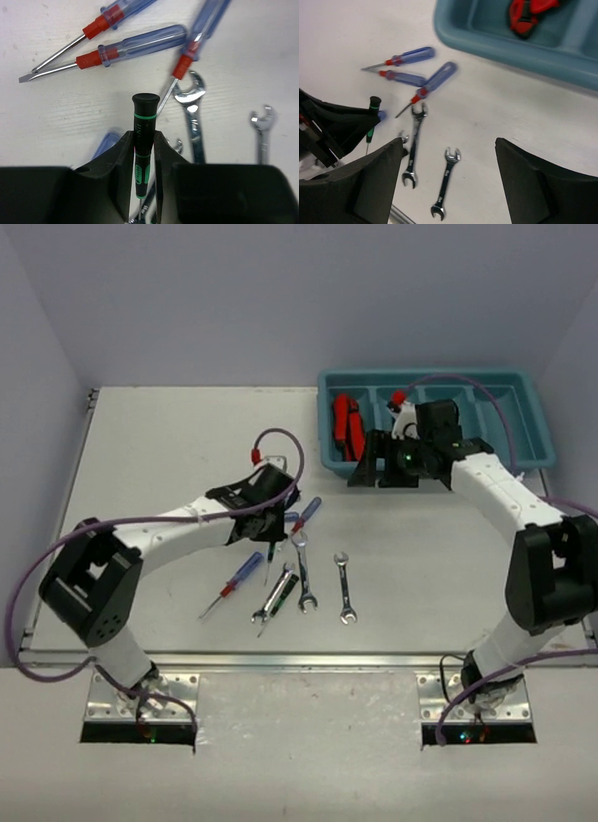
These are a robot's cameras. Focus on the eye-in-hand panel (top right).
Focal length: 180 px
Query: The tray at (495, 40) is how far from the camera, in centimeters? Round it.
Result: Around 17 cm.
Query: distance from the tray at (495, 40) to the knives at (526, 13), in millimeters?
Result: Straight line: 74 mm.
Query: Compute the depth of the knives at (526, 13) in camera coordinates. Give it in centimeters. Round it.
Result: About 21 cm.
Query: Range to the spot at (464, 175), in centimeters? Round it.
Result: 31 cm from the camera.
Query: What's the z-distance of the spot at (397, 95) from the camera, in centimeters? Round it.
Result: Depth: 36 cm.
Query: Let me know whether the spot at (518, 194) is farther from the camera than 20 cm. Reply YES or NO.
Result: NO.
